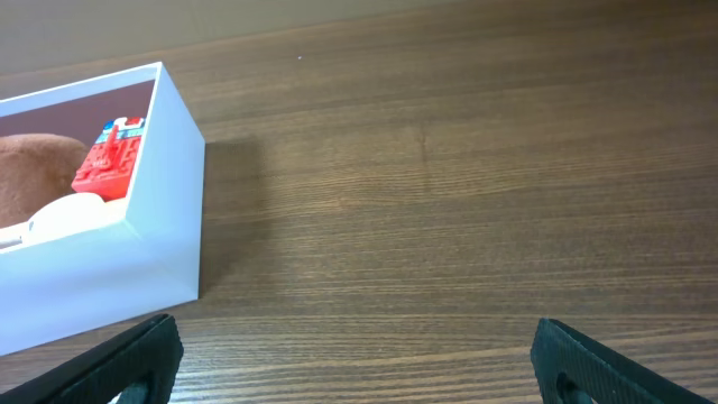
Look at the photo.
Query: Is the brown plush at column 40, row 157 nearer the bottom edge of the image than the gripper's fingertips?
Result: No.
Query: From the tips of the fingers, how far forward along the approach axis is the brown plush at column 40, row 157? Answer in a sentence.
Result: Along where the gripper points, the separation between its tips and the brown plush at column 40, row 157 is 17.9 cm.
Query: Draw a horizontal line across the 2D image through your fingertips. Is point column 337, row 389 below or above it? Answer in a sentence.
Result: In the 2D image, point column 337, row 389 is below the fingertips.
